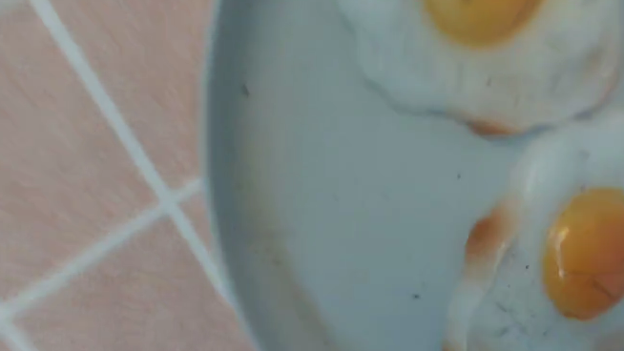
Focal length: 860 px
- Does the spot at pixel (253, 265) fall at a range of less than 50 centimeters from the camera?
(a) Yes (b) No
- (a) Yes
